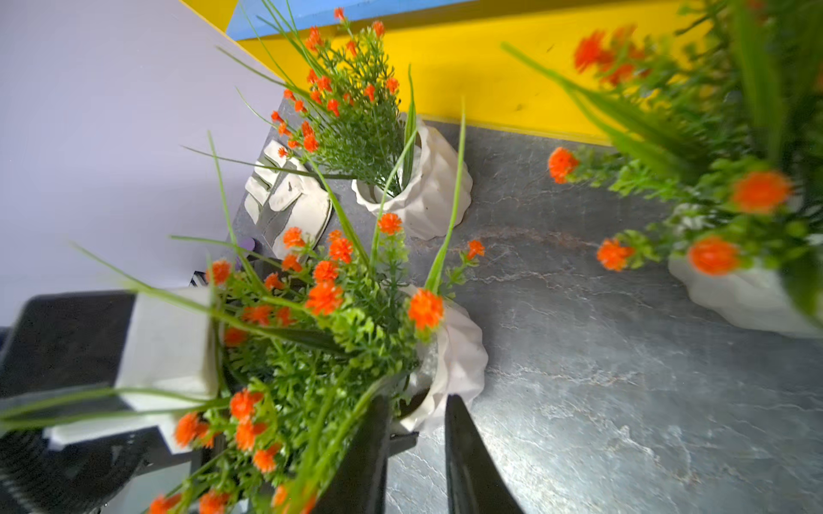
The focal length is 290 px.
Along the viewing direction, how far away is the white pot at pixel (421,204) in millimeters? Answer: about 232 mm
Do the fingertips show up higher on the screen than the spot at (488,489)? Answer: yes
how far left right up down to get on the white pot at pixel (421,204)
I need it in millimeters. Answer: 5 mm to the right, 15 mm up
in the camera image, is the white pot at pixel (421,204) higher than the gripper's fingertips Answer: yes
